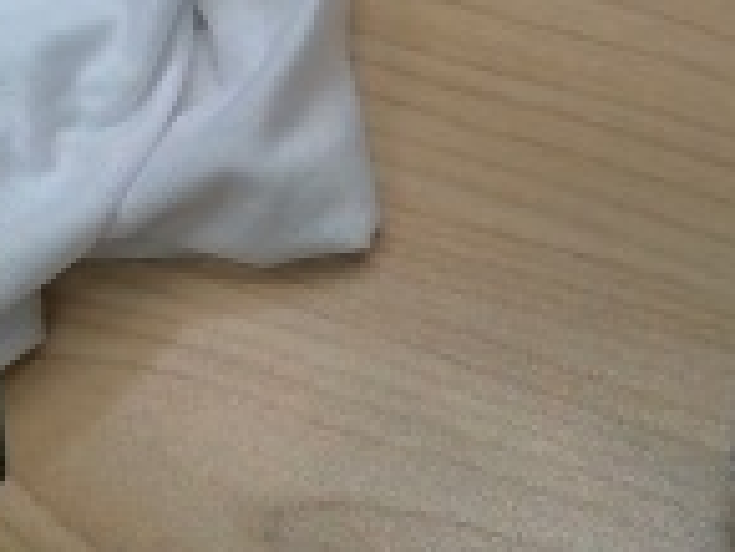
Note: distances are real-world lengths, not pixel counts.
The straight-line distance between the point at (68,48) and the point at (722,402) is 9.5 cm.
From where the picture was taken, the point at (124,544) is about 12.7 cm away.
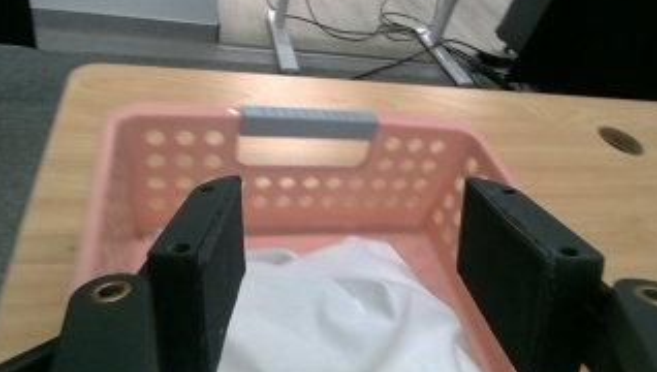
The straight-line distance between the point at (492,352) and the point at (463,354) is 3.1 cm.
From where the picture was taken, the point at (215,1) is about 160.6 cm away.
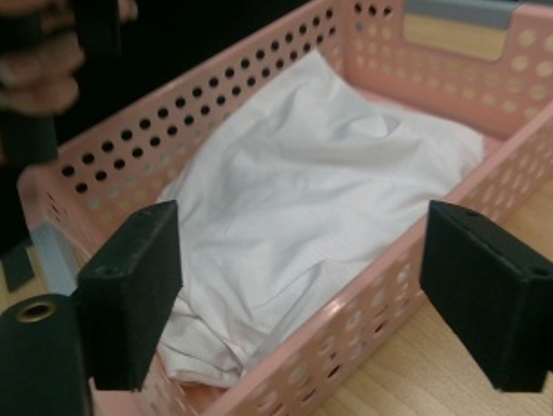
The straight-line distance between the point at (73,311) and the point at (388,331) is 16.4 cm.
From where the picture was taken, the point at (51,42) is about 16.6 cm away.
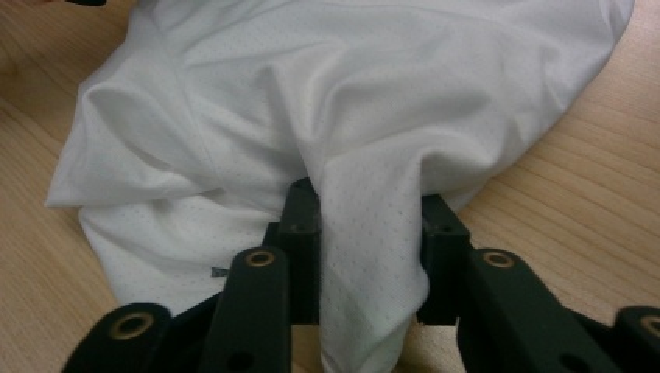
The straight-line distance between the point at (324,42) and the point at (161,167) is 5.8 cm.
From where the picture was taken, the point at (554,285) is about 10.3 cm away.
